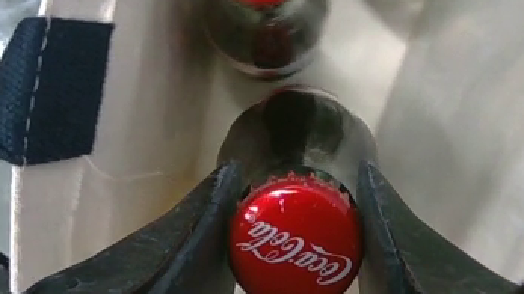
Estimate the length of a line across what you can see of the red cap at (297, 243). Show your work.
Physical span ≈ 2.0 cm
Endpoints: (230, 243), (361, 243)
Span in pixels = 361 − 230 = 131 px
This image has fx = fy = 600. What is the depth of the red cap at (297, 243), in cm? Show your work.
Depth = focal length × physical span ÷ span in pixels = 600 × 2.0 ÷ 131 = 9.2 cm
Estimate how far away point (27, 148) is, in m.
0.145
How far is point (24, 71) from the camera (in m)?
0.144
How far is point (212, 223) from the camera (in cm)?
10.2
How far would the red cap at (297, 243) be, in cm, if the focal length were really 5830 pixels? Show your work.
Depth = focal length × physical span ÷ span in pixels = 5830 × 2.0 ÷ 131 = 89.0 cm
